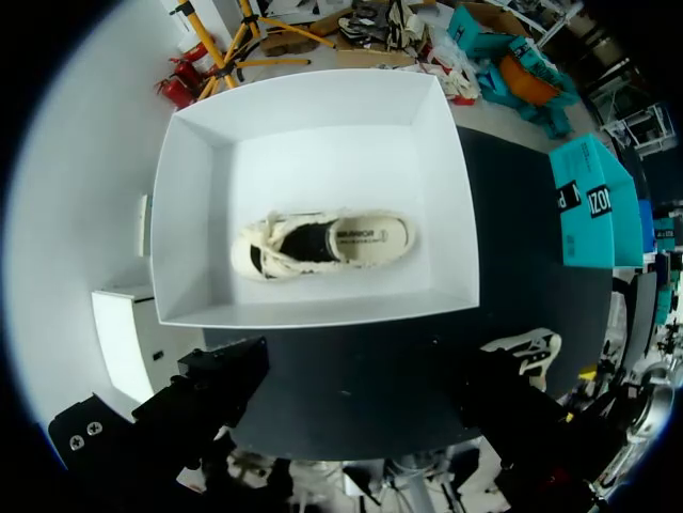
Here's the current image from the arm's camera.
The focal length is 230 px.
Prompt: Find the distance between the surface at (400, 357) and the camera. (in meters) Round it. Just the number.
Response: 0.35

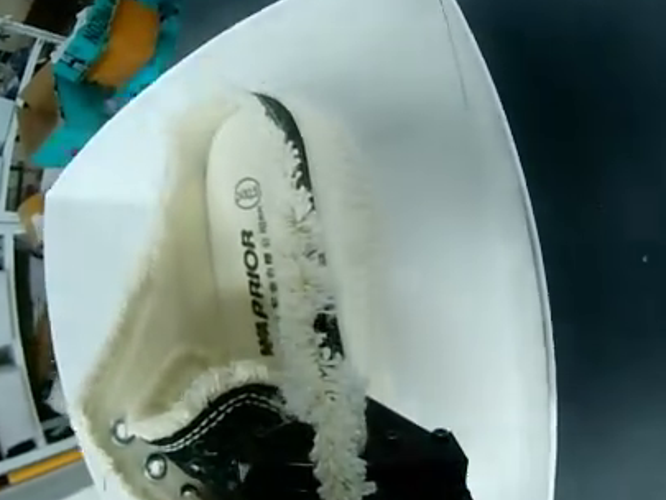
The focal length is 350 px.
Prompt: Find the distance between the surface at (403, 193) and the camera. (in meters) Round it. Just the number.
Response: 0.23

